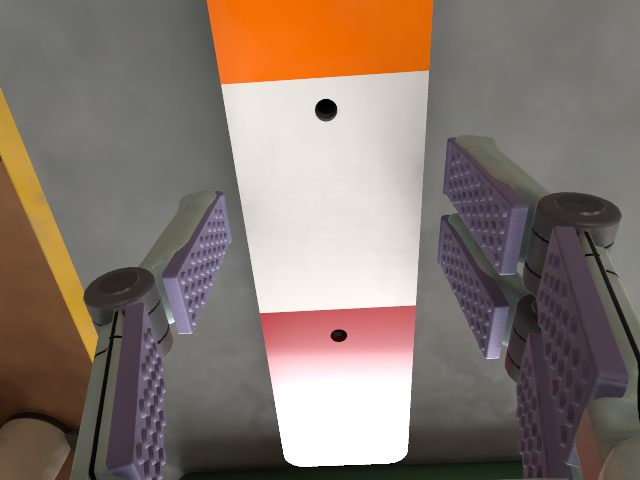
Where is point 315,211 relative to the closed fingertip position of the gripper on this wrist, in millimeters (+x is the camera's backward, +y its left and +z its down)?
(-12, 6, -7)

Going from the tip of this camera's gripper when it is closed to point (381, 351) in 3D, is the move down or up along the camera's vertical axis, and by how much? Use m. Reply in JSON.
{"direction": "down", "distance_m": 0.046}

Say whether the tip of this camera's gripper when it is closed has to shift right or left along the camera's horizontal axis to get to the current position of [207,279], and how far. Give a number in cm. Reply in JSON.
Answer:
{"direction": "left", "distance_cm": 3.5}

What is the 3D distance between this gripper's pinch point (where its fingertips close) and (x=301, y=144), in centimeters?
2.8

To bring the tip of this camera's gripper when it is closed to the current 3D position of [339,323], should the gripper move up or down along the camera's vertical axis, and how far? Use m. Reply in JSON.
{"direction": "down", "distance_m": 0.034}

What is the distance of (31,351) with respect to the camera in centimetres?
140.3

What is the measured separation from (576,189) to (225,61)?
0.655ft

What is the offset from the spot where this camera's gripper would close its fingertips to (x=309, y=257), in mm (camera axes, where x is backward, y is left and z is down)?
(-21, 8, 8)

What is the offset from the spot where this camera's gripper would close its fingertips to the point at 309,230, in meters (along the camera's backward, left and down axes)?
(-0.016, 0.008, -0.001)

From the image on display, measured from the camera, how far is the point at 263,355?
0.965 feet

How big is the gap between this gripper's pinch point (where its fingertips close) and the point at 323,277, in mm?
30

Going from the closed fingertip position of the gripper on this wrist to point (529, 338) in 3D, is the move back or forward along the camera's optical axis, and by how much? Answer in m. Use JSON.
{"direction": "back", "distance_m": 0.037}

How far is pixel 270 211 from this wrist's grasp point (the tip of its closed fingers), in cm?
2.5

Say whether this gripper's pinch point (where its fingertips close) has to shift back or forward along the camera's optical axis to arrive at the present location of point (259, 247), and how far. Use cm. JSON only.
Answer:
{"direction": "forward", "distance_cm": 1.9}

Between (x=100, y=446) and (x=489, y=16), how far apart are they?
21.1cm

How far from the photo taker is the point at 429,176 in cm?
23.0

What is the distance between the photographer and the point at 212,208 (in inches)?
5.09

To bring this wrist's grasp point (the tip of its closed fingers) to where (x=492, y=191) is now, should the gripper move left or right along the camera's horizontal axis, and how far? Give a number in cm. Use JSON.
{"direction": "right", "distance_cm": 3.5}

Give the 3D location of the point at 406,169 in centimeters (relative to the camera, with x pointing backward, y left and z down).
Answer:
(-13.5, -2.7, -2.2)

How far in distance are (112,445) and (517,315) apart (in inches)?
3.33
